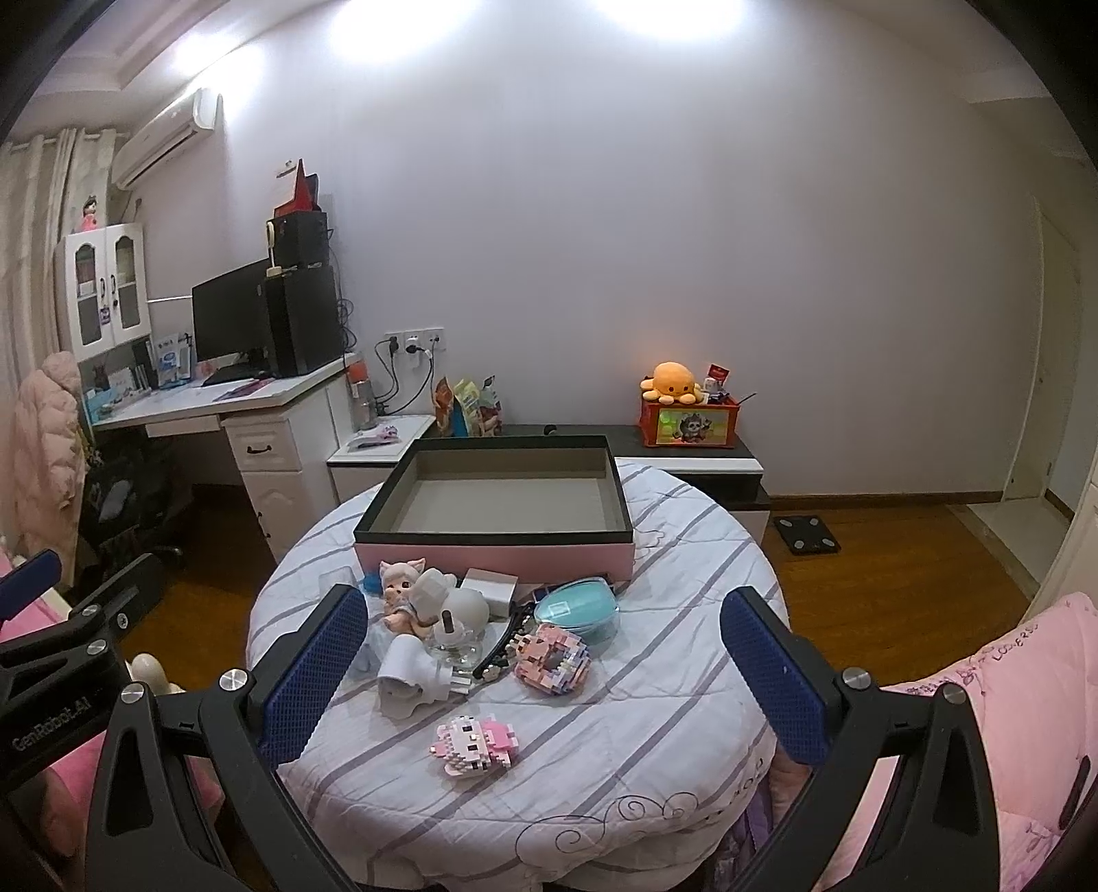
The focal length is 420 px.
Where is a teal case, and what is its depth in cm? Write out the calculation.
Location: (578, 608)
Edges: (551, 623), (618, 604)
Span in the image = √((618 − 551)² + (623 − 604)²) = 70 px
Real span ≈ 5.7 cm
Depth = focal length × real span ÷ span in the image = 420 × 5.7 ÷ 70 = 34.2 cm
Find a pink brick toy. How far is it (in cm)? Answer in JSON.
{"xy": [475, 746], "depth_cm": 23.1}
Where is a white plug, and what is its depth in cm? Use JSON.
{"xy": [411, 675], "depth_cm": 26.3}
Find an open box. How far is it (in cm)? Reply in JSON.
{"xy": [494, 541], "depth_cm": 39.2}
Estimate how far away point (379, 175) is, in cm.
121.4
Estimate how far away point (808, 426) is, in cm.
153.0
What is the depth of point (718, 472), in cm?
124.6
